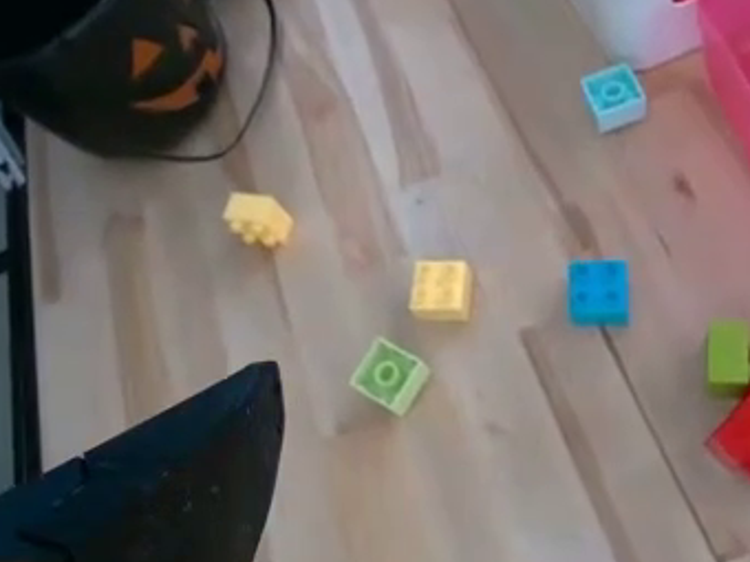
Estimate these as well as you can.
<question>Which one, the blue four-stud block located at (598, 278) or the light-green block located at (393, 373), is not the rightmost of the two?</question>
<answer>the light-green block</answer>
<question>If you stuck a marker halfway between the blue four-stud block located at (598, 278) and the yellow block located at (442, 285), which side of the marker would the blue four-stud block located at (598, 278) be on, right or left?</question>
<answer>right</answer>
